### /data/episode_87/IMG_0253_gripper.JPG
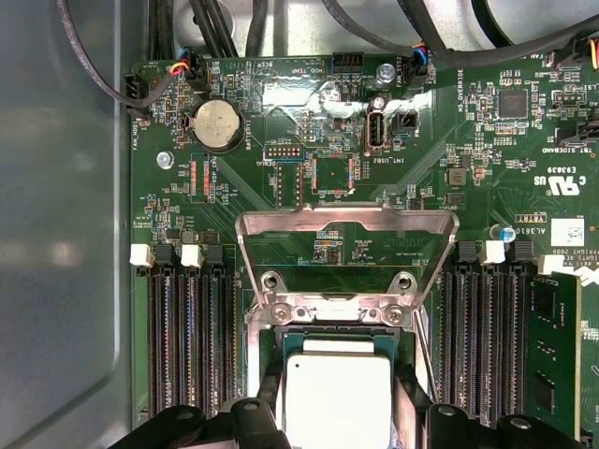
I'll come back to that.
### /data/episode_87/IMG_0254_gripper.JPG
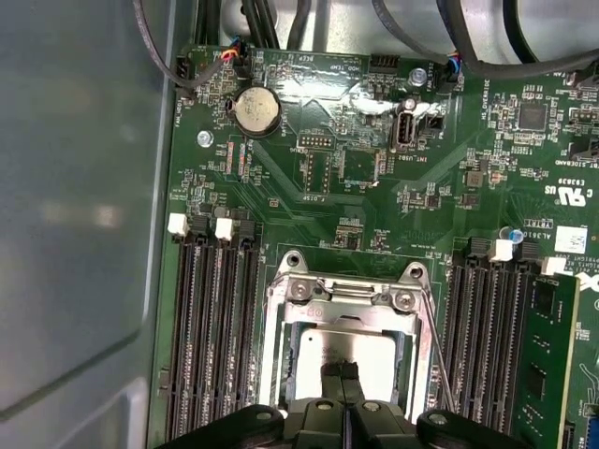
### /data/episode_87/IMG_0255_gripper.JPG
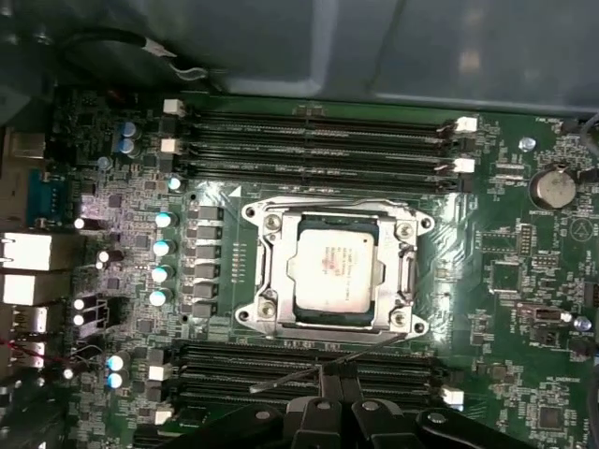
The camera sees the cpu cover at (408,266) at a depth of 19 cm.
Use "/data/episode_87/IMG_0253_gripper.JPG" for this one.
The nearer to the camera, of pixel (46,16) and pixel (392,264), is pixel (46,16).
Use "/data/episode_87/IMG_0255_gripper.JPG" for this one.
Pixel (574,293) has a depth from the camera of 20 cm.
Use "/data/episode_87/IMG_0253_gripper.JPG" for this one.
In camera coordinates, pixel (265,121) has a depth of 16 cm.
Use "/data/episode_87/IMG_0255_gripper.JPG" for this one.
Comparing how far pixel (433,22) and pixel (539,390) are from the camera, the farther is pixel (539,390).
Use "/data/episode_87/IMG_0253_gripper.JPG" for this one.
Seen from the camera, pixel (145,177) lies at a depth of 16 cm.
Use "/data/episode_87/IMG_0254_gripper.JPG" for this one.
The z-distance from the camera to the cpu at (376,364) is 16 cm.
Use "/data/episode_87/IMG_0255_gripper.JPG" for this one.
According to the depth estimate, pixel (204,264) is 19 cm from the camera.
